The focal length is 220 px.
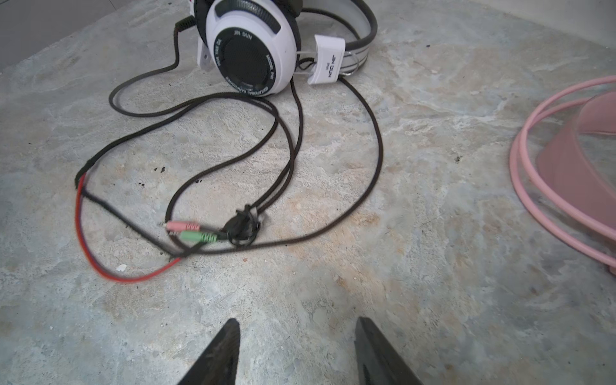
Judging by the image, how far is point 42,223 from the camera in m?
0.229

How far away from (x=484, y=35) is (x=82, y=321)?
0.562 metres

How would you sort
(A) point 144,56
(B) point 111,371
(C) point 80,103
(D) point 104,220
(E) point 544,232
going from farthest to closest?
(A) point 144,56 > (C) point 80,103 > (D) point 104,220 > (E) point 544,232 > (B) point 111,371

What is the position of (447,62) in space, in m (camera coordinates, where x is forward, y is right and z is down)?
(0.286, 0.199, -0.180)

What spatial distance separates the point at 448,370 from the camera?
158 millimetres

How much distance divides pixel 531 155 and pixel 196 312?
35.7 cm

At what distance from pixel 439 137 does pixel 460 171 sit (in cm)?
4.4

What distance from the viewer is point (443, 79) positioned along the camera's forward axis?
0.274 m

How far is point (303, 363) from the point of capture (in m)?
0.165

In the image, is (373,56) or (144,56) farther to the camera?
(144,56)

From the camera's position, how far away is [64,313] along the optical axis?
0.191 meters

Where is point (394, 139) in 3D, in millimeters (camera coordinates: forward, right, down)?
(242, 109, -71)

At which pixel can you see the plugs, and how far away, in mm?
(190,235), 206 mm

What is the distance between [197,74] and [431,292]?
0.373m

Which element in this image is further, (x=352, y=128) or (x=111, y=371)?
(x=352, y=128)

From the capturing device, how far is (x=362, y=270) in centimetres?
18.9

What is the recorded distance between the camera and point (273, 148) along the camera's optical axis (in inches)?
9.75

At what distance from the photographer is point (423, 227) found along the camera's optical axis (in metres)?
0.201
